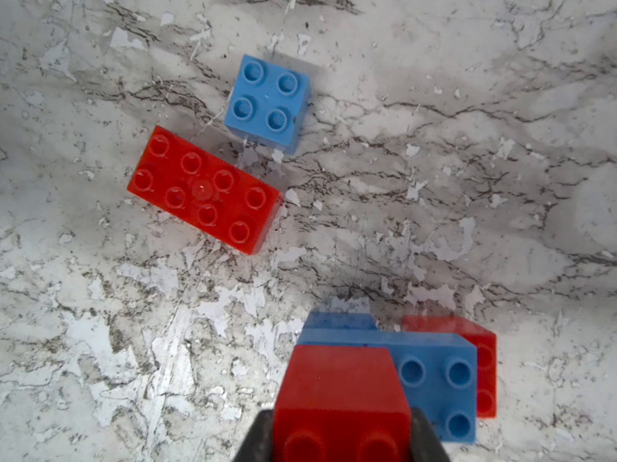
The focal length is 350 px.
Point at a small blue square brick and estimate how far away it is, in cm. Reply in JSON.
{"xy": [271, 94], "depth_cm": 15.9}
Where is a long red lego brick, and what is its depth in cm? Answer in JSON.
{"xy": [185, 180], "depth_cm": 16.1}
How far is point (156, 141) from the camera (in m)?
0.156
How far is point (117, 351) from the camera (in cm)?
17.8
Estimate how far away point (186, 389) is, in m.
0.179
